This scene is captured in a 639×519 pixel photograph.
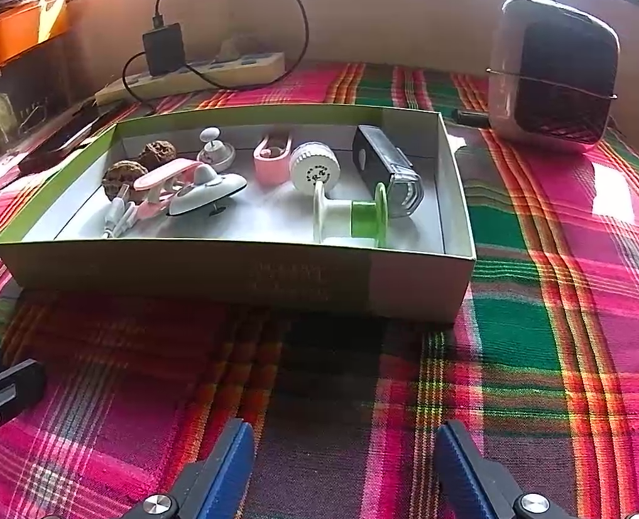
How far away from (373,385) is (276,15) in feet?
1.727

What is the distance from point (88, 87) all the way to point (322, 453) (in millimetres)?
716

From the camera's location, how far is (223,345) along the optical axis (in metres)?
0.147

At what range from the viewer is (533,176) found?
24.7cm

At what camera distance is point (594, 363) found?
13.0 centimetres

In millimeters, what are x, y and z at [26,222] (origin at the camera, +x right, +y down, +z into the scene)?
(-177, -32, 185)

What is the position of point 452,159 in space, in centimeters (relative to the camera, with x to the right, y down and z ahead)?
(6.5, -5.2, 18.3)

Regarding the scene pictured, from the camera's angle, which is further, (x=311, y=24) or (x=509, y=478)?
(x=311, y=24)

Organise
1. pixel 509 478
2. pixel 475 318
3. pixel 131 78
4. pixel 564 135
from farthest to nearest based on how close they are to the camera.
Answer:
pixel 131 78, pixel 564 135, pixel 475 318, pixel 509 478

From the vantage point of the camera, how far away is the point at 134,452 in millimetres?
114

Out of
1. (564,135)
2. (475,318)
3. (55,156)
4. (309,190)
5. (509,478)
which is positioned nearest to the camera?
(509,478)

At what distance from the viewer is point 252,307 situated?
160mm

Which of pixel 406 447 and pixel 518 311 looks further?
pixel 518 311

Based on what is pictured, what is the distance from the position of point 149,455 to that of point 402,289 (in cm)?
11.0

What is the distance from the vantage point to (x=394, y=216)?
0.201 meters

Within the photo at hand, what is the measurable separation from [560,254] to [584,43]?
19.2cm

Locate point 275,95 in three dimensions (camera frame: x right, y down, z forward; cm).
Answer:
(-4.6, -17.2, 37.4)

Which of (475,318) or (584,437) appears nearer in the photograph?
(584,437)

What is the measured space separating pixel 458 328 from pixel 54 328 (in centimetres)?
19.1

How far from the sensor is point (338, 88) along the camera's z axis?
395mm

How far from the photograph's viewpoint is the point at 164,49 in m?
0.421

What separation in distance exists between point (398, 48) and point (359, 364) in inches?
19.16

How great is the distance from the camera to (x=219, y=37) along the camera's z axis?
1.626 feet
